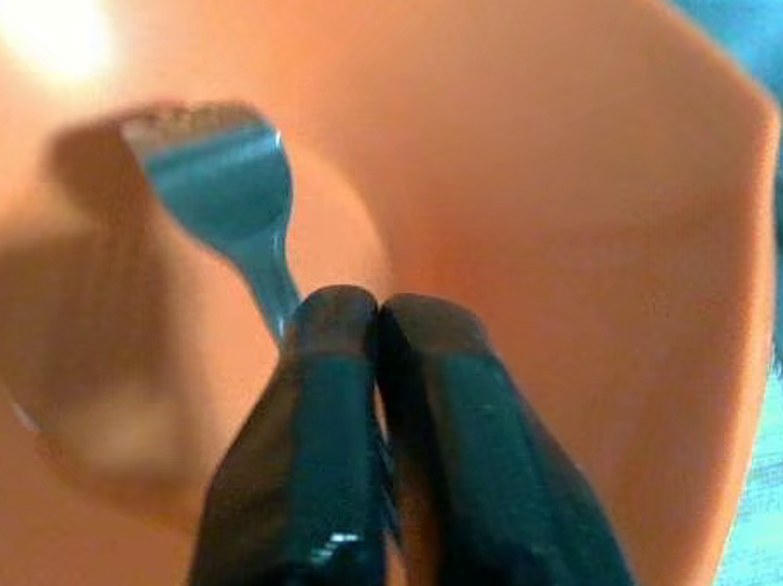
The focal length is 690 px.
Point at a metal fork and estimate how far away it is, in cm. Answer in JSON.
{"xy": [211, 178], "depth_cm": 15.3}
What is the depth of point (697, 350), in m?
0.13
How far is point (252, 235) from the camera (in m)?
0.16
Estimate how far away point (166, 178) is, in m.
0.15
